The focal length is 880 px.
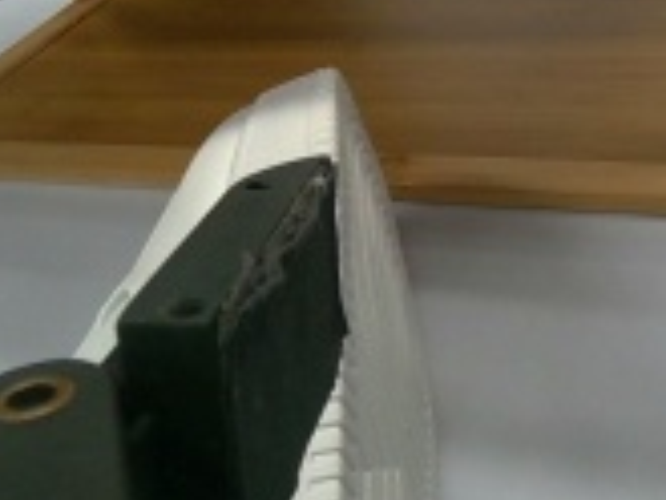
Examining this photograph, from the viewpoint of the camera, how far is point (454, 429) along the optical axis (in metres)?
0.276

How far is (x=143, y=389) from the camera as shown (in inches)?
2.91

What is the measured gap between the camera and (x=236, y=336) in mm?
74

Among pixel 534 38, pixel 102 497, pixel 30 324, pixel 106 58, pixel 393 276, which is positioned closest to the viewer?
pixel 102 497

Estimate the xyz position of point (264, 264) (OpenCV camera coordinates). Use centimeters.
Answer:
(-0.6, 0.1, 8.3)

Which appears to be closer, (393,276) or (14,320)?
(393,276)

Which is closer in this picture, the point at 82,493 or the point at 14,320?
the point at 82,493

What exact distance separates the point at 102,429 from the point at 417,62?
396 millimetres

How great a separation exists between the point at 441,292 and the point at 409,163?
2.74 inches

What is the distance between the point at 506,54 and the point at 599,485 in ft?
0.799

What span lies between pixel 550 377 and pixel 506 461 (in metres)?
0.033

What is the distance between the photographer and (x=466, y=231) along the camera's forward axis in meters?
0.341

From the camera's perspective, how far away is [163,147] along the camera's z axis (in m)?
0.436

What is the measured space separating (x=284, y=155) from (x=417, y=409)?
3.12 inches

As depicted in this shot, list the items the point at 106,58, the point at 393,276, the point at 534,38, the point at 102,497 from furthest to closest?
the point at 106,58 > the point at 534,38 > the point at 393,276 > the point at 102,497

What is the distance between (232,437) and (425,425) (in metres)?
0.190

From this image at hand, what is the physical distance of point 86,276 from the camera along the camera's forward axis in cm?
39.0

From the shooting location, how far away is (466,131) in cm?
38.5

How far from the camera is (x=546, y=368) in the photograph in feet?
0.924

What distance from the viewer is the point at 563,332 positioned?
290 mm

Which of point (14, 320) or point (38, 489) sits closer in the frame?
point (38, 489)

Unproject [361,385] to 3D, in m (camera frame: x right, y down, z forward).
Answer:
(0.007, 0.028, 0.190)

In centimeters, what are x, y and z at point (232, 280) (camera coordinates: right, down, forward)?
(-0.8, 0.2, 7.8)
